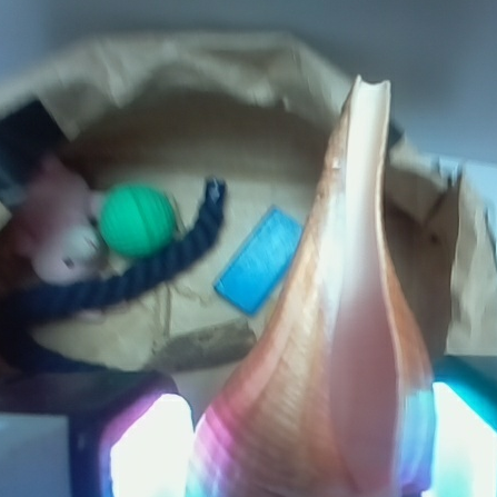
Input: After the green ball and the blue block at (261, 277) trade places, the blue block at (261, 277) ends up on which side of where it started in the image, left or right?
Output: Left.
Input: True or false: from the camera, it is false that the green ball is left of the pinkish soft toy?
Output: True.
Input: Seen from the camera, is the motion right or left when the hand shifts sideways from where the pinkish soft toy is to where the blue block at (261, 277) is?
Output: Right.
